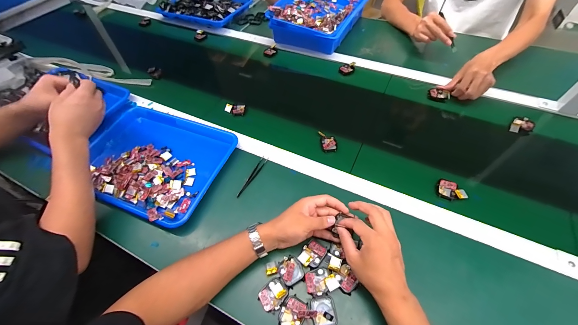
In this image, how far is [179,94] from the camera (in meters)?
0.858

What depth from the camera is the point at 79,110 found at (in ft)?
1.471

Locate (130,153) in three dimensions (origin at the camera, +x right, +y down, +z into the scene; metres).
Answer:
(-0.371, -0.021, 0.575)

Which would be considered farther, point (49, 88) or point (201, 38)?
point (201, 38)

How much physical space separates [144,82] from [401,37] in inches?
33.46

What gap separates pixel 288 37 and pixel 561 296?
2.767 ft

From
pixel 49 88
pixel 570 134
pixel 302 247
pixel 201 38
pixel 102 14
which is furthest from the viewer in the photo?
pixel 102 14

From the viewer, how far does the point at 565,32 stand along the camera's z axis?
181.2 cm

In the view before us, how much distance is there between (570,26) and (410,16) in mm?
1960

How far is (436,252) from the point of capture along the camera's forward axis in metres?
0.450

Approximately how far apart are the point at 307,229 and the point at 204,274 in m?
0.173

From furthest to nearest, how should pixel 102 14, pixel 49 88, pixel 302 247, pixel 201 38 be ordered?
pixel 102 14 > pixel 201 38 > pixel 49 88 > pixel 302 247

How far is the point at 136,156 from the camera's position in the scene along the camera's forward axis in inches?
22.33

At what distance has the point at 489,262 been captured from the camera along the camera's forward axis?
1.356ft

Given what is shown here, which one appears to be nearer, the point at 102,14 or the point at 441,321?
the point at 441,321

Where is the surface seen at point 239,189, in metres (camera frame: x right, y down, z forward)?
(-0.105, 0.057, 0.518)

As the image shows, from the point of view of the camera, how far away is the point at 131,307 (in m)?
0.347

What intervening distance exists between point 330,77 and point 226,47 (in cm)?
51.7

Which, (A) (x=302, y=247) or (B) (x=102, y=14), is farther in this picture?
(B) (x=102, y=14)

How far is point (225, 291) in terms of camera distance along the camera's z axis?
1.337 feet

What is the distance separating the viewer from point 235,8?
3.088ft

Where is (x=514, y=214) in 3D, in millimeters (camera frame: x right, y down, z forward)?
(424, 98, 464)

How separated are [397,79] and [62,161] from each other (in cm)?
81.4
